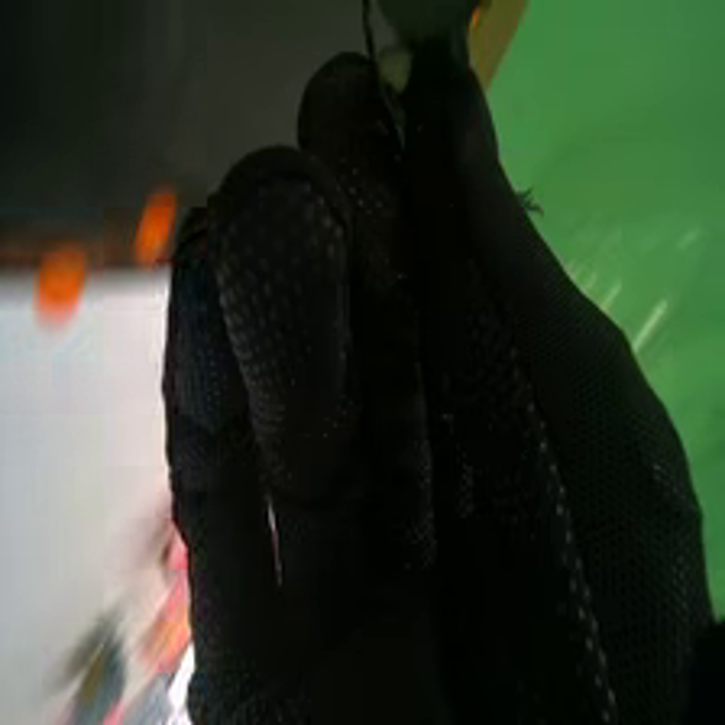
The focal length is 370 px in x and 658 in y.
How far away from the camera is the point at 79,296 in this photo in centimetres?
12.7

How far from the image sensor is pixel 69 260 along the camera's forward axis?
11.8 centimetres

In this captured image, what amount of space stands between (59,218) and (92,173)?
0.48 inches

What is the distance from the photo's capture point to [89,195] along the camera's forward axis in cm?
11.4

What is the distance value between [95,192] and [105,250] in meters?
0.015

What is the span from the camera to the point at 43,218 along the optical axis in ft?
0.350

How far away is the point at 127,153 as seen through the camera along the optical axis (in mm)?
117

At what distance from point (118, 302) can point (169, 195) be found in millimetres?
31

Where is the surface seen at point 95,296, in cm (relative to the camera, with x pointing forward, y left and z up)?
(13.1, 9.8, 1.3)

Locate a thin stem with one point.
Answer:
(377, 40)

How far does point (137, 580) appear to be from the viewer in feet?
0.813

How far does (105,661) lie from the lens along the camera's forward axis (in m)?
0.265

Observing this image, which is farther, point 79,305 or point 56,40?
point 79,305

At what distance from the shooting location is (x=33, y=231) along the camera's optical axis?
0.350 feet

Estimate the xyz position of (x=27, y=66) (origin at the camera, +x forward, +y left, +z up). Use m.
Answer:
(0.089, 0.083, 0.041)
